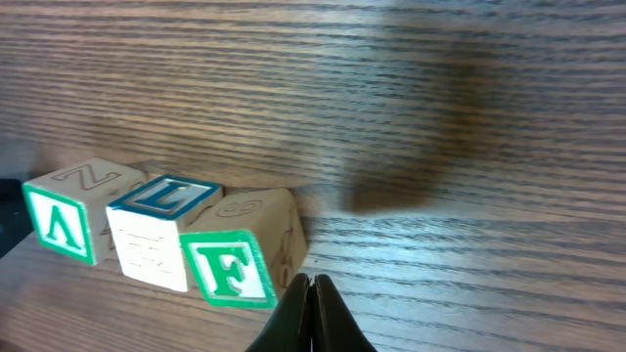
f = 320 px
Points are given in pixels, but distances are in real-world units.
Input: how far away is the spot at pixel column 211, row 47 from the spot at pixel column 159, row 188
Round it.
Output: approximately 6 centimeters
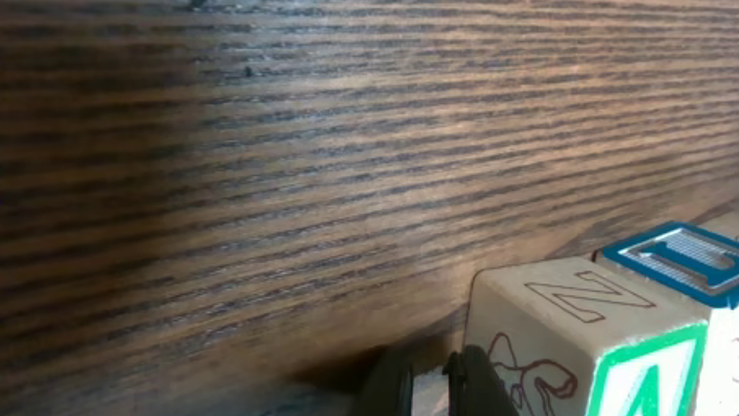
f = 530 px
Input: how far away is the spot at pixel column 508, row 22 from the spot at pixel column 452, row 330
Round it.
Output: approximately 6 centimeters
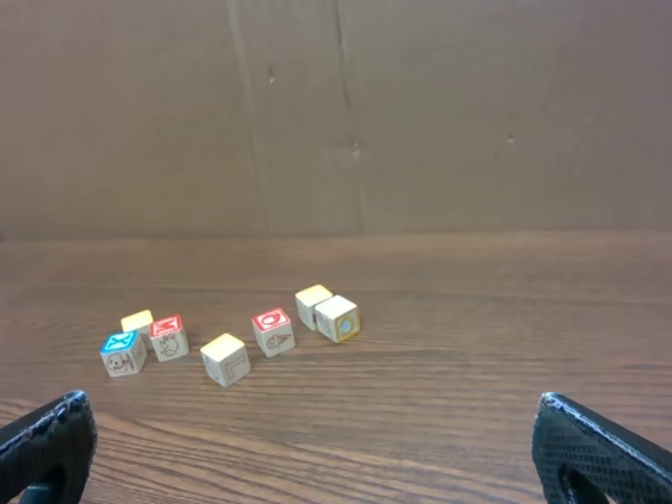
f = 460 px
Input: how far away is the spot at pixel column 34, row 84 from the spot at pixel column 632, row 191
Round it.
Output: approximately 89 centimeters
